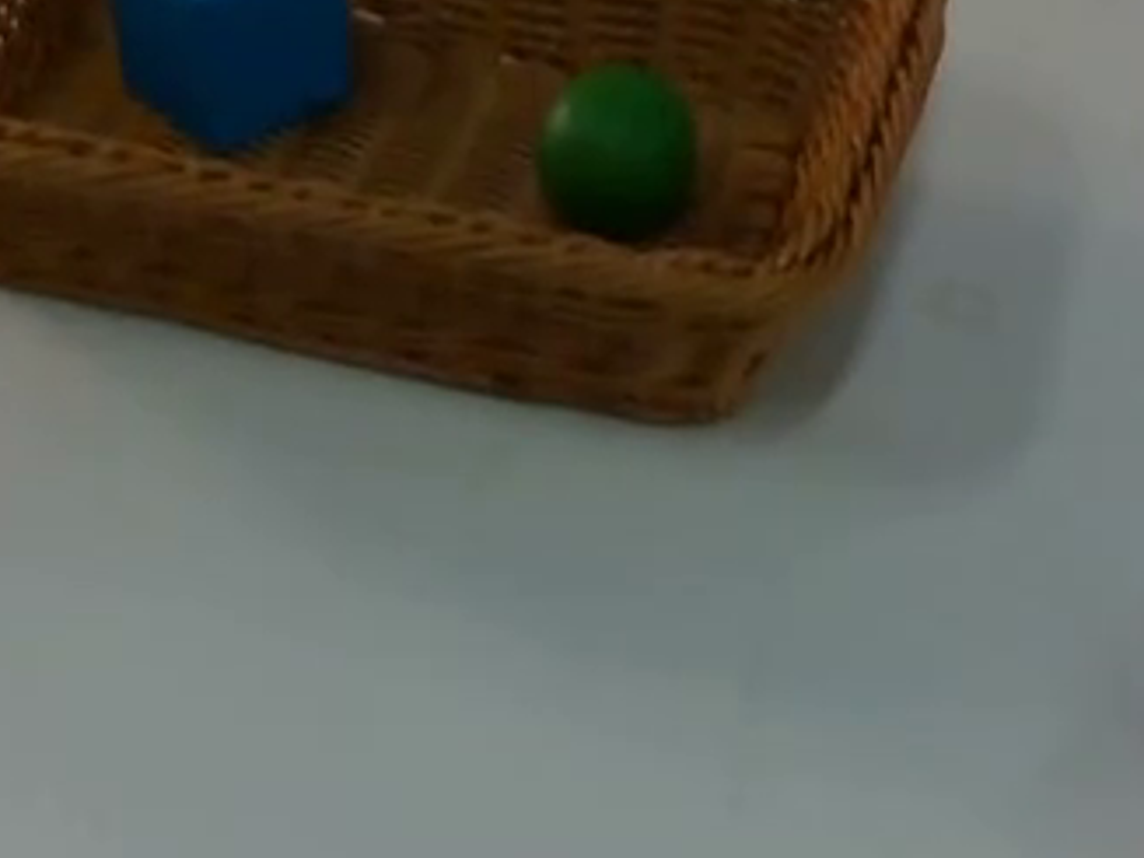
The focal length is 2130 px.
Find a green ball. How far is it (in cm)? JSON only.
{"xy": [617, 152], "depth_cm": 57.9}
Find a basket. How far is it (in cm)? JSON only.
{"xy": [383, 239], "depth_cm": 52.4}
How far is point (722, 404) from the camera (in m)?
0.562
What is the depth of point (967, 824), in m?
0.485
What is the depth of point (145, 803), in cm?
49.2
